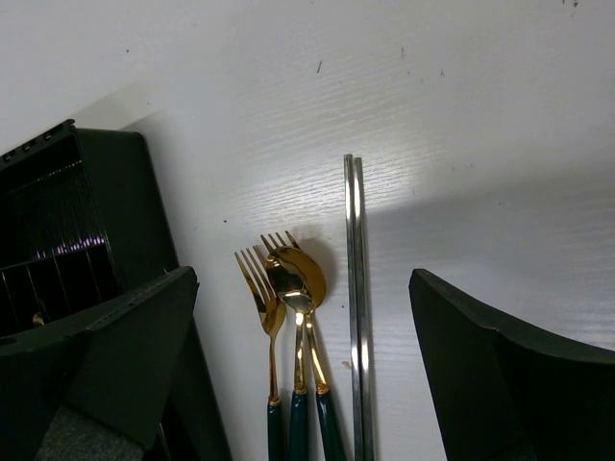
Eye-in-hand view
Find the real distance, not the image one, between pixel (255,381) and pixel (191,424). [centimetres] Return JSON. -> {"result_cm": 5.3}
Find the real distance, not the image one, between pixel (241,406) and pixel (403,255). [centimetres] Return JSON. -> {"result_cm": 17.4}
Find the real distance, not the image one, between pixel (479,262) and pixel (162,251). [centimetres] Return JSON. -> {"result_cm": 20.9}
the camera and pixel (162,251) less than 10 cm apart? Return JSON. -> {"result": false}
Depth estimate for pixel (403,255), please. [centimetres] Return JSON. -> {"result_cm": 20.8}
